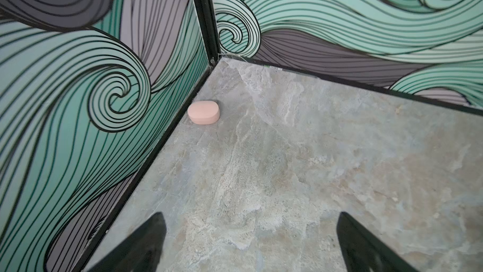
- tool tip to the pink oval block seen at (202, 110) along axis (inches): 9.6
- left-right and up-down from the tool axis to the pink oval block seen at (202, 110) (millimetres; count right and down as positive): (-92, 56)
